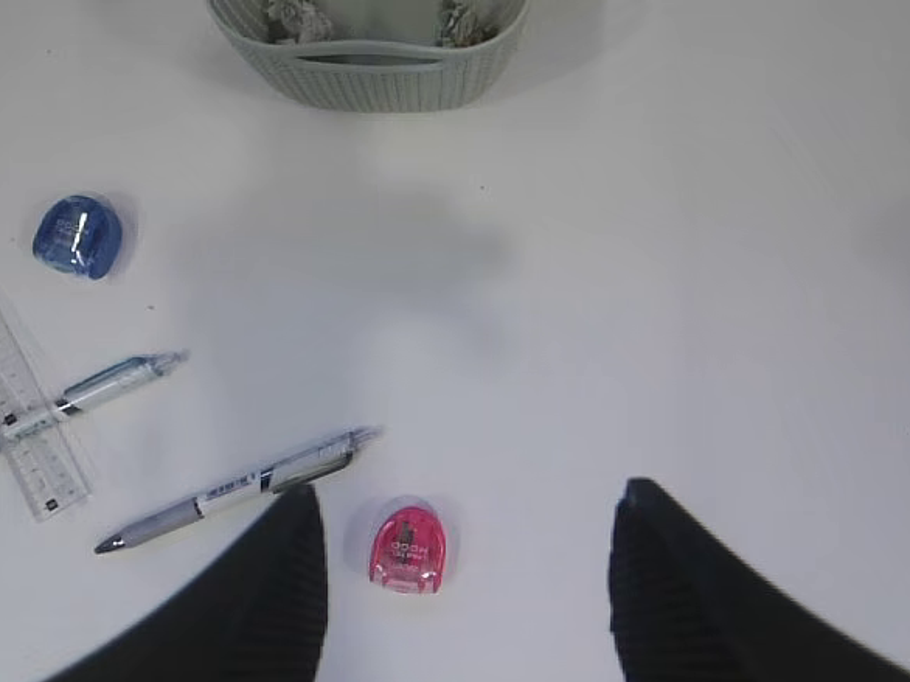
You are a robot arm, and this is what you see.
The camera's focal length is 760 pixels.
By how much, and which way, is the blue pencil sharpener at (79, 236) off to the side of the gripper?
Options: right by 19.1 cm | left by 19.1 cm
left by 19.1 cm
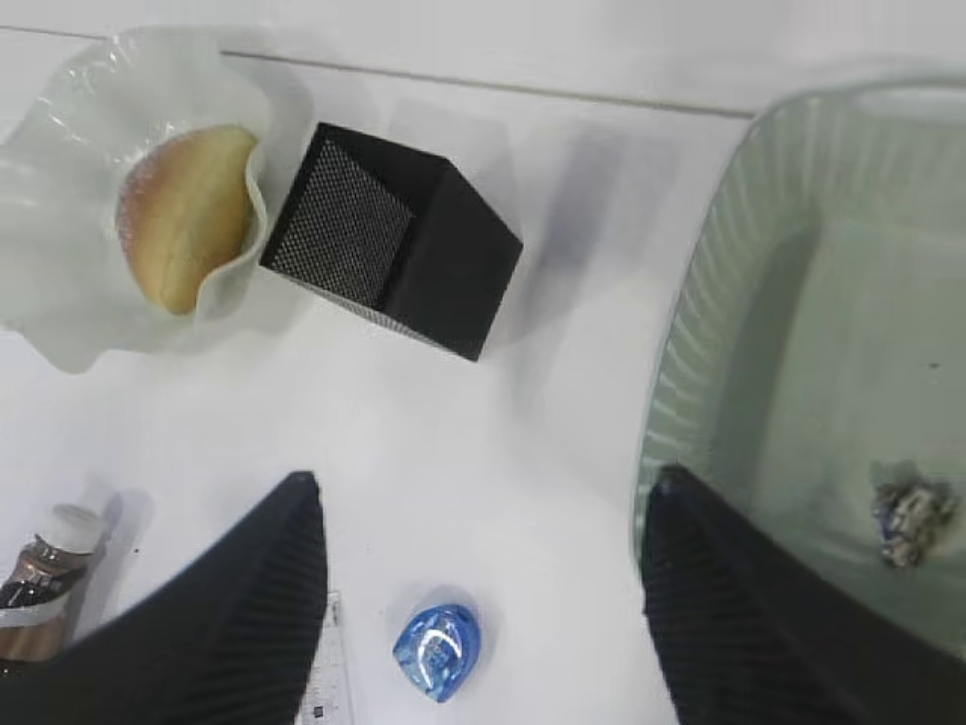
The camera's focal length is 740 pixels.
By how much, and which way, is the bread off to the side of the gripper?
Options: right by 16.3 cm | left by 16.3 cm
left by 16.3 cm
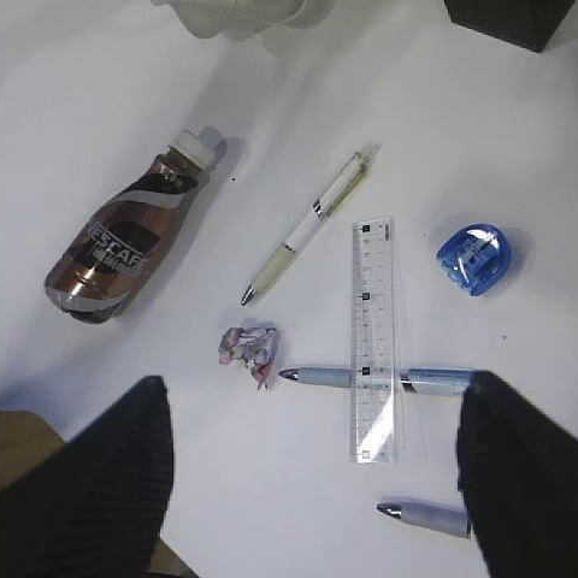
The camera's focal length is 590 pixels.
By how much, and which way, is the blue pencil sharpener off to the side of the gripper?
Options: left by 10.3 cm | right by 10.3 cm
right by 10.3 cm
